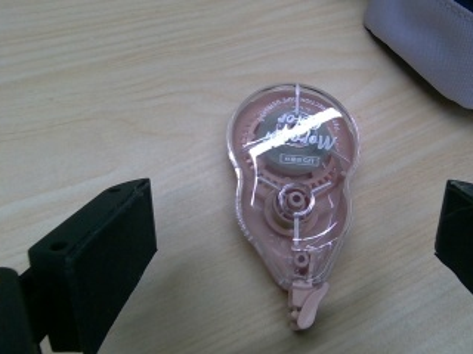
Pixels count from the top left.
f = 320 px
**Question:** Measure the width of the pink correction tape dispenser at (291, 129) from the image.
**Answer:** Approx. 4.1 cm

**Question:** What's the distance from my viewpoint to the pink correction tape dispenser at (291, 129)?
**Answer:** Approx. 12.7 cm

